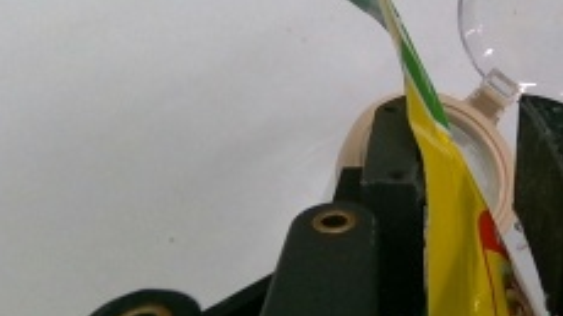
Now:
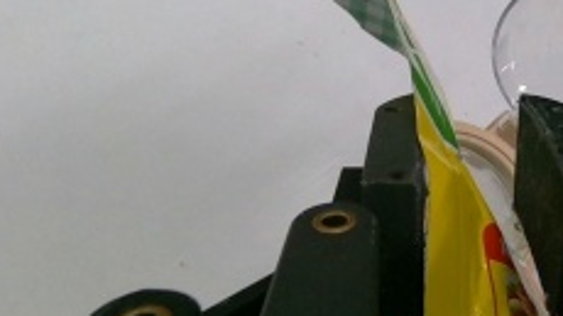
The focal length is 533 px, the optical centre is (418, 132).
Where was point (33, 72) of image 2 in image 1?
[30, 62]
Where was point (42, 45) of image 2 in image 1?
[39, 37]
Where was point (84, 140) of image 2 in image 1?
[79, 125]
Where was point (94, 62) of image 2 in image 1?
[88, 52]
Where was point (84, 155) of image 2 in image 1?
[79, 139]
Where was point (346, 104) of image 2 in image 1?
[334, 87]
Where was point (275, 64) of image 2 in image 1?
[264, 51]
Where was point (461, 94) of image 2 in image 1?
[449, 75]
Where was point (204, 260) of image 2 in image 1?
[193, 237]
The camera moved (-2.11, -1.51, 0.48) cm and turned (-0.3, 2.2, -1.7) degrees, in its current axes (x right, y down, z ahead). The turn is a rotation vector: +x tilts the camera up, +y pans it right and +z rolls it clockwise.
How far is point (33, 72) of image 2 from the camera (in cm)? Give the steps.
Same point in image 1: (30, 62)
Lens distortion: small
Corrected for the turn = (30, 62) rotated by (0.3, -2.2, 1.7) degrees = (0, 45)
Disparity in x = 0 - 33 = -33 px
Pixels from centre = 0 - 418 = -418 px
Depth = (focal length × move right - pixels from centre × move ahead) / disparity = (533 × (-2.11) - (-418) × 0.48) / (-33) = (-1124.63 - (-200.64)) / (-33) = -923.99 / (-33) = 28.0 cm
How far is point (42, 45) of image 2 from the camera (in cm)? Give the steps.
Same point in image 1: (39, 37)
Lens distortion: small
Corrected for the turn = (39, 37) rotated by (0.3, -2.2, 1.7) degrees = (10, 19)
Disparity in x = 10 - 42 = -32 px
Pixels from centre = 10 - 418 = -408 px
Depth = (focal length × move right - pixels from centre × move ahead) / disparity = (533 × (-2.11) - (-408) × 0.48) / (-32) = (-1124.63 - (-195.84)) / (-32) = -928.79 / (-32) = 29.0 cm
